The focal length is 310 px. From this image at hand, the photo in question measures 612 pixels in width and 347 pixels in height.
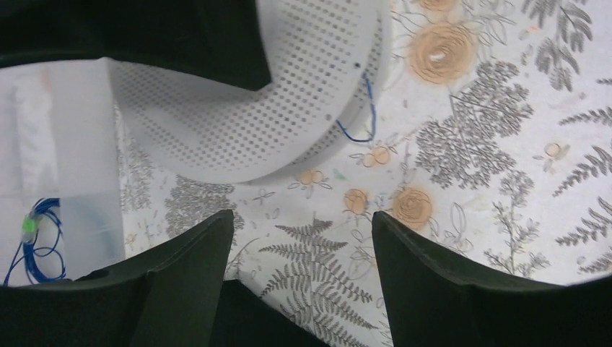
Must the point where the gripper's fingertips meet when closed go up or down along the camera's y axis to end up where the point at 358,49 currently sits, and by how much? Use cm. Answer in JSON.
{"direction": "up", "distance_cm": 8.4}

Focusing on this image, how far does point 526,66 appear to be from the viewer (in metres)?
0.188

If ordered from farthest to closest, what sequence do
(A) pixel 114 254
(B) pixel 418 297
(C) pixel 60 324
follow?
(A) pixel 114 254
(B) pixel 418 297
(C) pixel 60 324

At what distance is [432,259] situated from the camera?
8.8cm

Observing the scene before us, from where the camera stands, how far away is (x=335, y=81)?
16.5 centimetres

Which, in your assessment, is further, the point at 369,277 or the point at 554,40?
the point at 369,277

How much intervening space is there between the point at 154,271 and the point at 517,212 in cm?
20.8

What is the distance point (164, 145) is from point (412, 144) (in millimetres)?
171

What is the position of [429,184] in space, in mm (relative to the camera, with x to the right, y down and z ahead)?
(84, 5, 213)

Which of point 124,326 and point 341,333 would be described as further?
point 341,333

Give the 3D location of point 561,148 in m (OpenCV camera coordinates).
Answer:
(0.153, -0.017, 0.184)

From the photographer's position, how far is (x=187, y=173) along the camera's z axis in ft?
0.677

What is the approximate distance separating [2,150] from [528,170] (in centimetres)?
55.8

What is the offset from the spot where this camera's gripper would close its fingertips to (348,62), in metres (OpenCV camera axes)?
(0.024, -0.078, 0.013)

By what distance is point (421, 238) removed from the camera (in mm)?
107

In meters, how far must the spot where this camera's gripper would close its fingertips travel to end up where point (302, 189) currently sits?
0.099

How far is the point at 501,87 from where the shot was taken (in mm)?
194

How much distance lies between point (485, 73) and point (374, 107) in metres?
0.072

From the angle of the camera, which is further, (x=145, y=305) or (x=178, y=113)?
(x=178, y=113)

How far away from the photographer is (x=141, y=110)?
218 millimetres

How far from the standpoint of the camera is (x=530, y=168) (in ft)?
0.626

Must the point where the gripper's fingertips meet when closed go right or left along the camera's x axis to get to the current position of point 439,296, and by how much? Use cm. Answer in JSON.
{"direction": "right", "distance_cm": 3.5}

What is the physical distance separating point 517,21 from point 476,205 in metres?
0.117

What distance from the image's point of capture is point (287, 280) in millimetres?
258

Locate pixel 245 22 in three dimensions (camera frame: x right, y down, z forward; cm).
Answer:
(-2.7, -6.7, 13.4)

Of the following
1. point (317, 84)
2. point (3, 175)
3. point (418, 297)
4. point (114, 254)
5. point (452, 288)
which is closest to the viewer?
point (452, 288)

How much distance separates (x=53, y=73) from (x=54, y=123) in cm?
5.7
